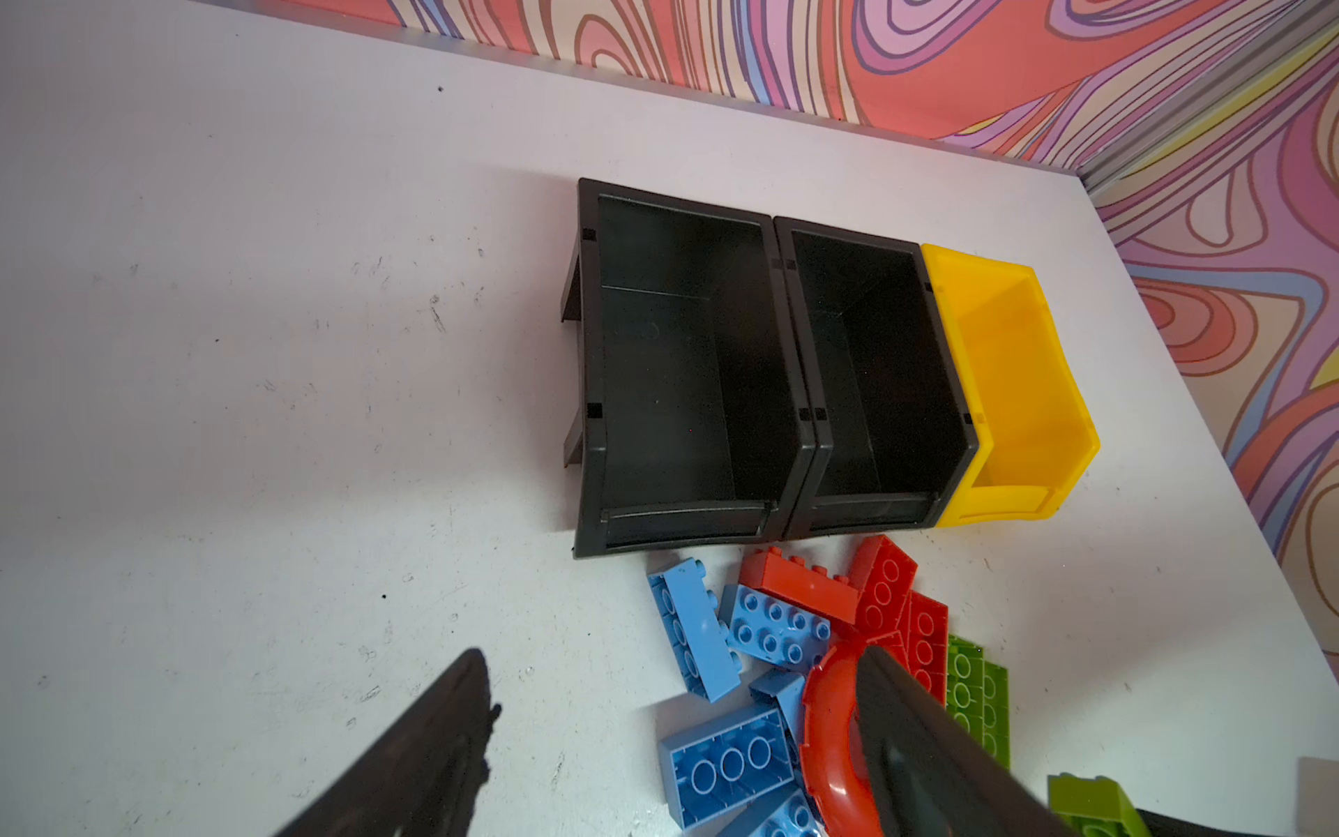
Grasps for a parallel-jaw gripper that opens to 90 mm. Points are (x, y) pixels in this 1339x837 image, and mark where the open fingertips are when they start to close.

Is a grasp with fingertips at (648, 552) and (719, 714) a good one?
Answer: No

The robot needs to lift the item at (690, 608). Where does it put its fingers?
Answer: [[656, 647], [724, 605]]

